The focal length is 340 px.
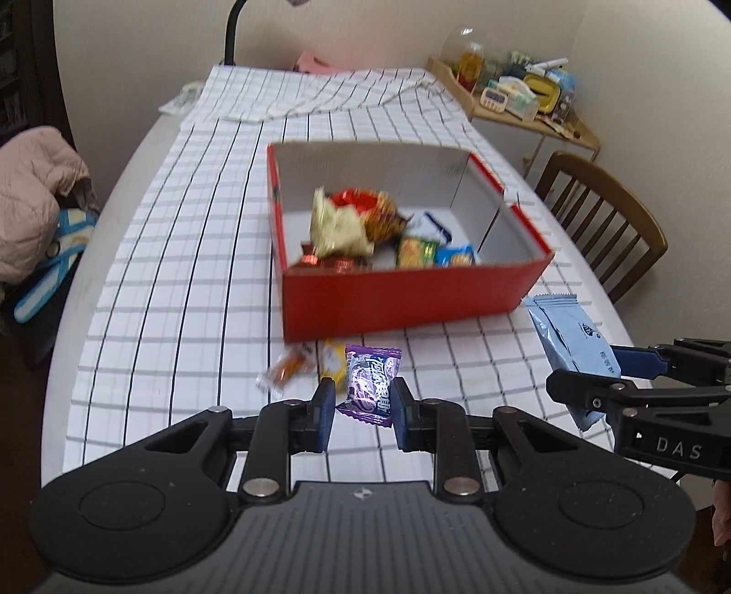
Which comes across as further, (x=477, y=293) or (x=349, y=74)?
(x=349, y=74)

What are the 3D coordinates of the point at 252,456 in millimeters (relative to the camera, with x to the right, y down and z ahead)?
(-25, 35, 70)

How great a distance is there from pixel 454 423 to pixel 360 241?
272 mm

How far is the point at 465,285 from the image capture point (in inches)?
12.39

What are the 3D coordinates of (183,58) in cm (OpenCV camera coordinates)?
(-55.0, -75.4, 74.1)

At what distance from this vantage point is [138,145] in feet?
3.016

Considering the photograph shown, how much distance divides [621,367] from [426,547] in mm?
201

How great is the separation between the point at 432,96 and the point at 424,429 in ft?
3.134

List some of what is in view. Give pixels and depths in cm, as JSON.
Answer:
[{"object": "purple candy", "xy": [371, 386], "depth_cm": 15.2}]

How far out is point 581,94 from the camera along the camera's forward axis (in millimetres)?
946

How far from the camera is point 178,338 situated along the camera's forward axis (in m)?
0.315

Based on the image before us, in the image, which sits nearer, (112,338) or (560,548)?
(560,548)

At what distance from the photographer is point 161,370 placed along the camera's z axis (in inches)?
11.44

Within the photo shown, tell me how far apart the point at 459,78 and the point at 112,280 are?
1012 mm

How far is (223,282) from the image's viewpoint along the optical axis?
36.6 cm

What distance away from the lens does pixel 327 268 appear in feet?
1.082

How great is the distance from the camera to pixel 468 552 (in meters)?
0.042

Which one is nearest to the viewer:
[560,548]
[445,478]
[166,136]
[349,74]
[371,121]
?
[560,548]
